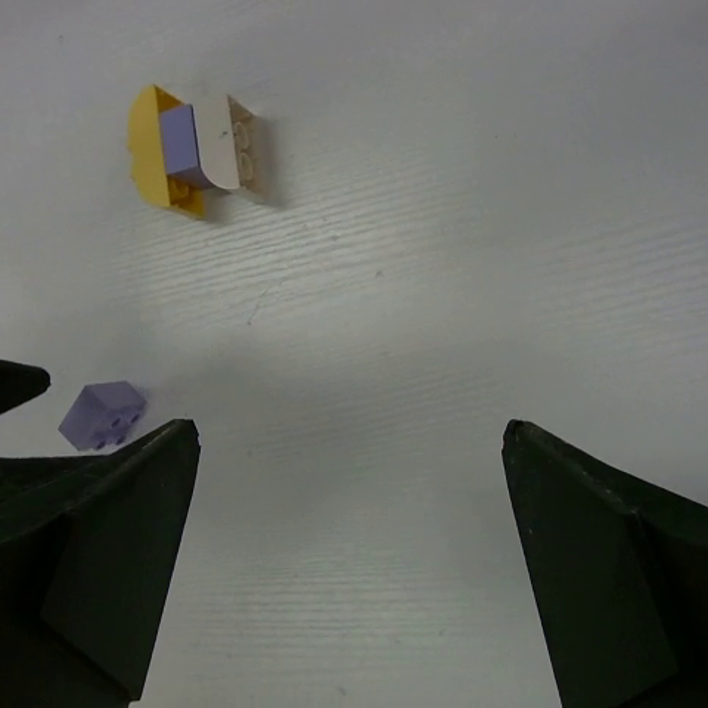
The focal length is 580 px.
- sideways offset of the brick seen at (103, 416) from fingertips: 5.0 inches to the left
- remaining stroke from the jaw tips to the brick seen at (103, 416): 3.5 inches
